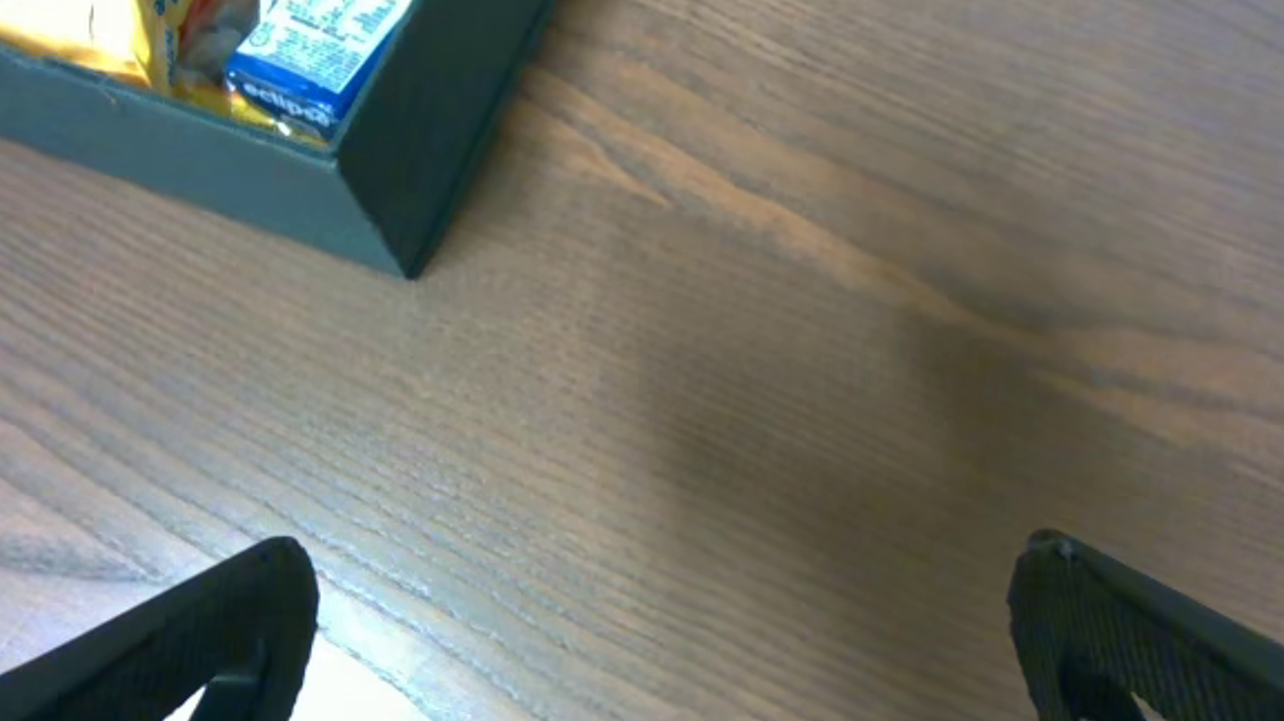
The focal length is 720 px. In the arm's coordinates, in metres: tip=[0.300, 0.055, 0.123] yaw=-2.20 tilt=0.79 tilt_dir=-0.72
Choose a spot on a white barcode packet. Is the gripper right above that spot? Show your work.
White barcode packet: at (310, 52)
Where the gripper would land: (617, 591)
Gap right in the picture ≈ -0.089 m
Gap up in the picture ≈ 0.133 m
Picture right, in the arm's axes = (cos(yaw), sin(yaw)) = (cos(-2.20), sin(-2.20)) = (-0.589, -0.808)
Picture up, in the arm's axes = (-sin(yaw), cos(yaw)) = (0.808, -0.589)
Move = gap right × picture right + gap up × picture up = -0.089 × (-0.589, -0.808) + 0.133 × (0.808, -0.589) = (0.160, -0.006) m
Target = tip + move = (0.300, 0.055) + (0.160, -0.006) = (0.460, 0.049) m
Distance to move = √(0.160² + (-0.006)²) = 0.160 m
Lined up (within 0.02 m)? 0.160 ≥ 0.02, so no
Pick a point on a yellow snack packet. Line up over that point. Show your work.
Yellow snack packet: at (87, 1)
Where the gripper would land: (617, 591)
Gap right in the picture ≈ -0.143 m
Gap up in the picture ≈ 0.141 m
Picture right, in the arm's axes = (cos(yaw), sin(yaw)) = (cos(-2.20), sin(-2.20)) = (-0.589, -0.808)
Picture up, in the arm's axes = (-sin(yaw), cos(yaw)) = (0.808, -0.589)
Move = gap right × picture right + gap up × picture up = -0.143 × (-0.589, -0.808) + 0.141 × (0.808, -0.589) = (0.198, 0.032) m
Target = tip + move = (0.300, 0.055) + (0.198, 0.032) = (0.498, 0.087) m
Distance to move = √(0.198² + 0.032²) = 0.201 m
Lined up to begin with (within 0.02 m)? 0.201 ≥ 0.02, so no
